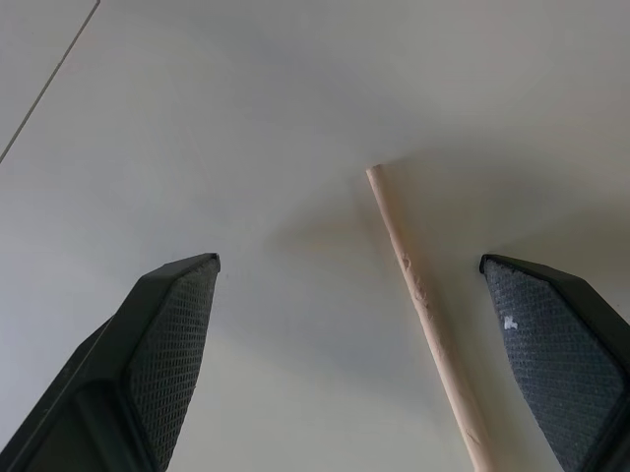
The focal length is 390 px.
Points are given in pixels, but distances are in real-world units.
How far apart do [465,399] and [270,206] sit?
71 millimetres

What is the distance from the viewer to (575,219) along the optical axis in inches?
3.76

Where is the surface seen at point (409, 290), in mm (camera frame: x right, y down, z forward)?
(25, 13, 103)

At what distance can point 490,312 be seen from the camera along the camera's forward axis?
10.0cm

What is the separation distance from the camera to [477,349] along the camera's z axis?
0.098 m

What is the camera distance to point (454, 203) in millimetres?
101

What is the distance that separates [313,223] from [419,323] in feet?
0.127

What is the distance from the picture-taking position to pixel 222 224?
4.45 inches

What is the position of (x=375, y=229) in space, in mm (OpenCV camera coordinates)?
(17, -3, 104)

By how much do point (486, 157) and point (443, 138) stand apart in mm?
12

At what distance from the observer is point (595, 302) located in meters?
0.069

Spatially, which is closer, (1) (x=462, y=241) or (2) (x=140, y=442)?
(2) (x=140, y=442)

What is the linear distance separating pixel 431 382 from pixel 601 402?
4.5 cm

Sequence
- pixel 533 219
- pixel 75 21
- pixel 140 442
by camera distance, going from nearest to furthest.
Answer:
pixel 140 442
pixel 533 219
pixel 75 21

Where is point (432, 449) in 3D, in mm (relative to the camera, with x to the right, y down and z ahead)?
(31, 54, 100)

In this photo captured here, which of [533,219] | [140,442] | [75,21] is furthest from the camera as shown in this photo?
[75,21]

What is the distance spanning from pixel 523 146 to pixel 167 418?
100mm

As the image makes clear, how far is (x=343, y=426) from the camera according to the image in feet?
0.339

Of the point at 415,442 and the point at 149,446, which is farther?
the point at 415,442

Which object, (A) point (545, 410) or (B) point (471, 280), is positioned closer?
(A) point (545, 410)

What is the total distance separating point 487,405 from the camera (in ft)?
0.319

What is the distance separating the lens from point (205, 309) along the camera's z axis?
0.093 meters

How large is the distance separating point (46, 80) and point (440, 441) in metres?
0.175
